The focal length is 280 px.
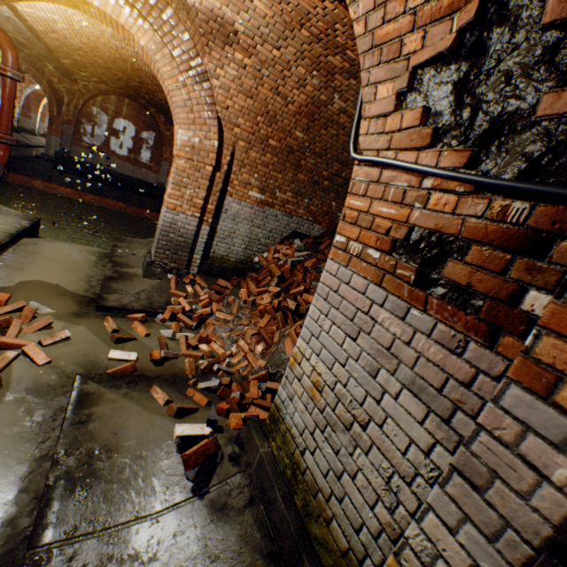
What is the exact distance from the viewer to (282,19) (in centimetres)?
385

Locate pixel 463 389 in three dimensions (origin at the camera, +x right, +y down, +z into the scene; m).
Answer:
(0.75, 0.44, 1.17)

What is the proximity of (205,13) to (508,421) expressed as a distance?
214 inches

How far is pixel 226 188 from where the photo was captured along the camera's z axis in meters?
5.95

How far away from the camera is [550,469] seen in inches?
30.1

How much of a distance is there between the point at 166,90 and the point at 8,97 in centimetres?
246

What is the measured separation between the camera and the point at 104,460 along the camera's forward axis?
230 centimetres

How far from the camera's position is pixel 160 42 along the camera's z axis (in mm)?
4527

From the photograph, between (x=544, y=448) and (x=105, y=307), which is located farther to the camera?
(x=105, y=307)

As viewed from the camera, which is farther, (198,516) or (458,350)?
(198,516)

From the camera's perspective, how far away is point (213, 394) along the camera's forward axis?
343 cm

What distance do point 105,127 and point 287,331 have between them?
18.5 metres

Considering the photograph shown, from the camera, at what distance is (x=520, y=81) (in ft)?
3.53

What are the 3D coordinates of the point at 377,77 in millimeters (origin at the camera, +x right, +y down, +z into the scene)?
(570, -1245, 1714)

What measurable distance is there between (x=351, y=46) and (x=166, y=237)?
4428mm

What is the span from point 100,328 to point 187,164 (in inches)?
130

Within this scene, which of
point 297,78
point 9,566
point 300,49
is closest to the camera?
point 9,566

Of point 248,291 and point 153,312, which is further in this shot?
point 248,291

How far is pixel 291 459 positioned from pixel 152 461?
48.1 inches

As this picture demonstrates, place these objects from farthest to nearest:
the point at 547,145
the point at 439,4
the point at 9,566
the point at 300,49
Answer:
the point at 300,49
the point at 9,566
the point at 439,4
the point at 547,145

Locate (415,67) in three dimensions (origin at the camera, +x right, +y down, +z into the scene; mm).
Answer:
(672, -1095, 1438)

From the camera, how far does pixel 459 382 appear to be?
3.91ft

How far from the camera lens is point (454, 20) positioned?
1.26m
